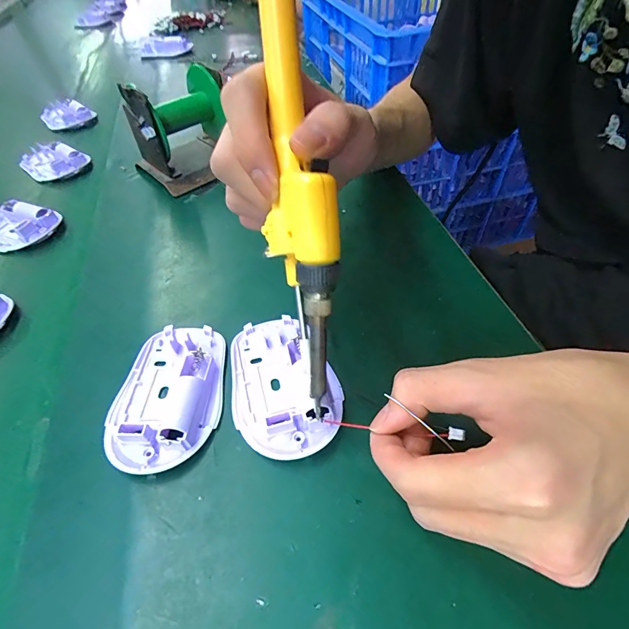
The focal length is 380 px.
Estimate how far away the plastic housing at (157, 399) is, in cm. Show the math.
Endpoints: (210, 326), (131, 475)
Actual size ≈ 9.9 cm
Size in pixels = sqrt((210 - 131)^2 + (475 - 326)^2) = 169 px
Depth = focal length * actual size / size in pixels = 380 * 9.9 / 169 = 22.3 cm
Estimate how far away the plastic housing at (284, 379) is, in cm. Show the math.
Endpoints: (286, 315), (286, 461)
Actual size ≈ 8.7 cm
Size in pixels = 461 - 315 = 146 px
Depth = focal length * actual size / size in pixels = 380 * 8.7 / 146 = 22.6 cm
